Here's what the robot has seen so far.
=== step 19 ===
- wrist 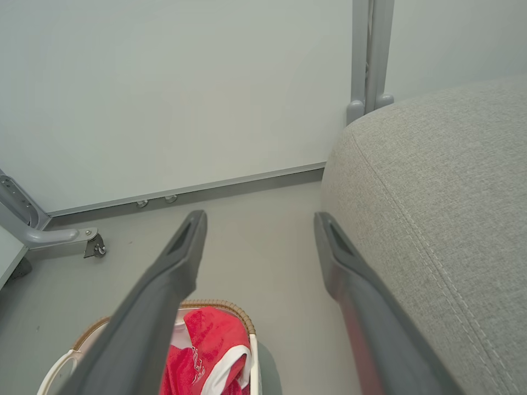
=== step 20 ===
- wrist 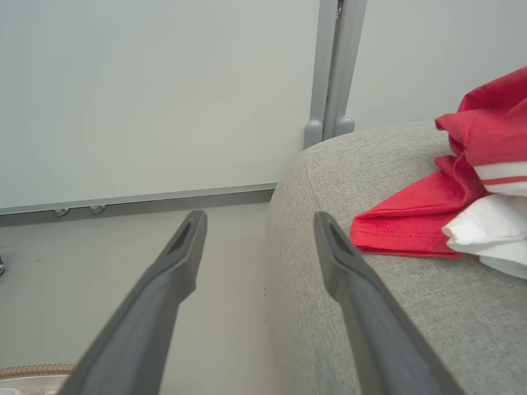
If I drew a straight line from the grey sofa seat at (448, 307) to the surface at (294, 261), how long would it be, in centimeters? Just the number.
11.8
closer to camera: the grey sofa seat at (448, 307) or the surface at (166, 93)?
grey sofa seat at (448, 307)
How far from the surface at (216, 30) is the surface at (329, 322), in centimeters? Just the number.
46.4
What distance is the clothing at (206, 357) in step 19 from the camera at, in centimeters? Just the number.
34.8
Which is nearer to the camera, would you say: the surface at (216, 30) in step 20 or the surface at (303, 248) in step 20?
surface at (303, 248) in step 20
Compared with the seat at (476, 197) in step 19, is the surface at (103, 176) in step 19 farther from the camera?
yes
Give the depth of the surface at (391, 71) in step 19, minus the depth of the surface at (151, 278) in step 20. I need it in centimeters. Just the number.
52.7
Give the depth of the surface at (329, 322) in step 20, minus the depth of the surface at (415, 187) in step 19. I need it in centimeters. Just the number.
-7.7
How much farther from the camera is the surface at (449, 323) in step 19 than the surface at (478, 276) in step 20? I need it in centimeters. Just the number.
3.1
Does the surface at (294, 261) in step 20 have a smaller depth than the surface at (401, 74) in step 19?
yes
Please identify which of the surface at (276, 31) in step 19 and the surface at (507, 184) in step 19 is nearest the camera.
surface at (507, 184) in step 19
